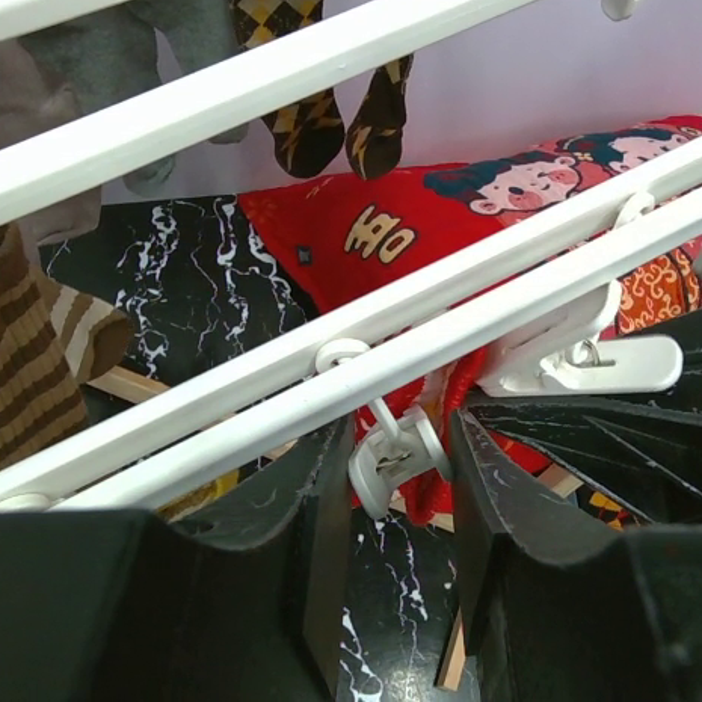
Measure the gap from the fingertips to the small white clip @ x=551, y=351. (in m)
0.040 m.

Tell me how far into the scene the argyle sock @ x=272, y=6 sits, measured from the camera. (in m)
0.408 m.

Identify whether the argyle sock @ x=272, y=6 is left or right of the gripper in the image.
Left.

